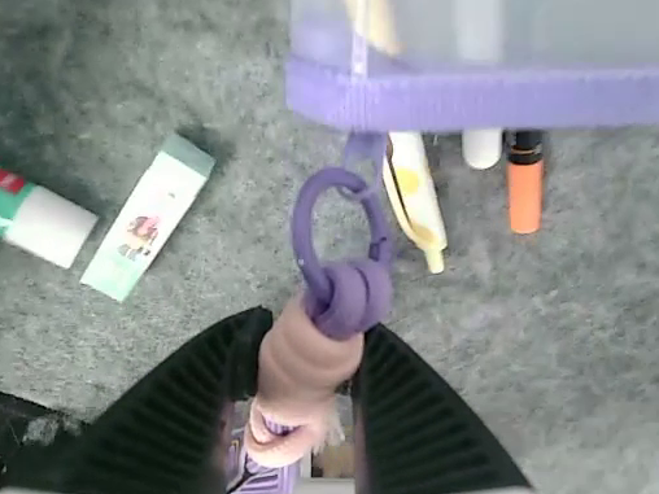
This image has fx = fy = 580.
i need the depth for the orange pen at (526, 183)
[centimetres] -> ~18.4cm
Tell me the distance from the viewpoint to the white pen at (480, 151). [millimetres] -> ~181mm
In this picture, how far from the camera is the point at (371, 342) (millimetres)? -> ~120mm
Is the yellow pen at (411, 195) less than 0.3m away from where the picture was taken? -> yes
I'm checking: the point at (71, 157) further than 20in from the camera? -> no
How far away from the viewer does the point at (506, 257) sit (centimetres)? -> ~21.2cm
